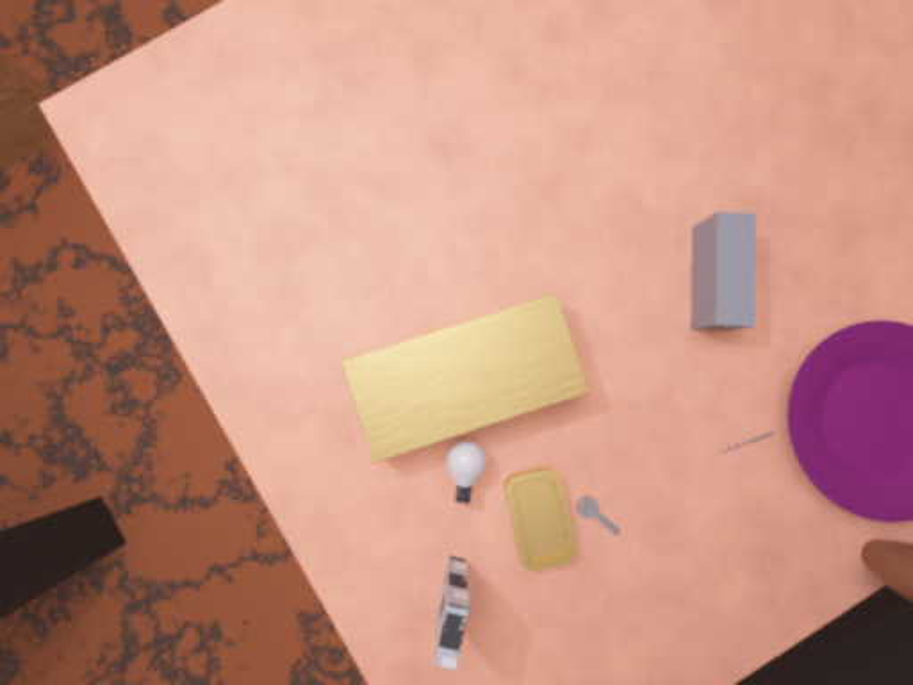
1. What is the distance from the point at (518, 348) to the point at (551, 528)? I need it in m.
0.186
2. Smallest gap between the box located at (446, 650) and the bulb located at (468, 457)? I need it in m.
0.058
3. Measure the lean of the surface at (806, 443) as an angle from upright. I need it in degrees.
79
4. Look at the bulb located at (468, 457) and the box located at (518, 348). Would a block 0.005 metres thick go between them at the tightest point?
Yep.
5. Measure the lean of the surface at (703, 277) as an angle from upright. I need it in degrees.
0
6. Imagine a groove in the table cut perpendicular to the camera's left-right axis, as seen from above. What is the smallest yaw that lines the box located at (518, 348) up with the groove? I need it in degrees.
69
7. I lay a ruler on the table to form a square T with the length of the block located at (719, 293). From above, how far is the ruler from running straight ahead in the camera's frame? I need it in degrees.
87
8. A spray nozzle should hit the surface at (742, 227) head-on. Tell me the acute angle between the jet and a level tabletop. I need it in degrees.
90
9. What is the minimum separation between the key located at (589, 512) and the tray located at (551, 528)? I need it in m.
0.011
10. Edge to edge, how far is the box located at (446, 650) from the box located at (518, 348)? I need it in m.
0.116
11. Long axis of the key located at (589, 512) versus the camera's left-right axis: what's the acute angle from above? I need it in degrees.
40
